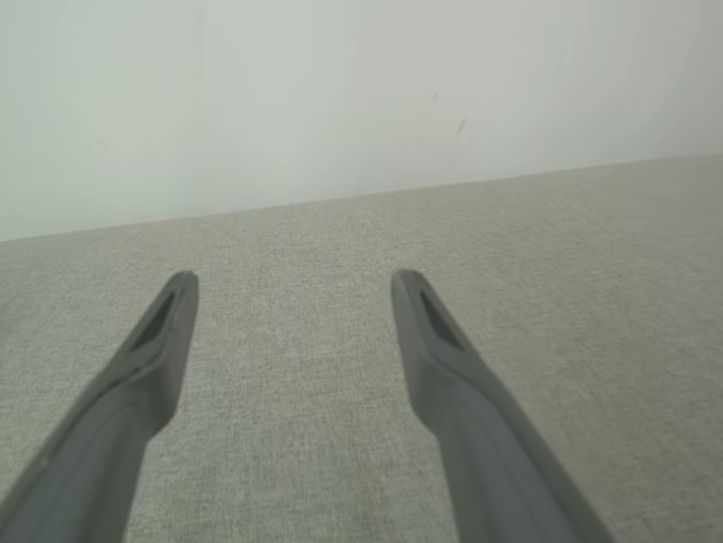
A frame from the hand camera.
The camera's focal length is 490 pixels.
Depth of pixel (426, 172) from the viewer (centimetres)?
57.1 centimetres.
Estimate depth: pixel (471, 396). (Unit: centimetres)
8.2 centimetres.
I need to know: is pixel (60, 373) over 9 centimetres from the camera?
Yes.
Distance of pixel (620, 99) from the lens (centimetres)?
58.0 centimetres.
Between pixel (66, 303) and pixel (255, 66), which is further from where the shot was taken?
Pixel (255, 66).
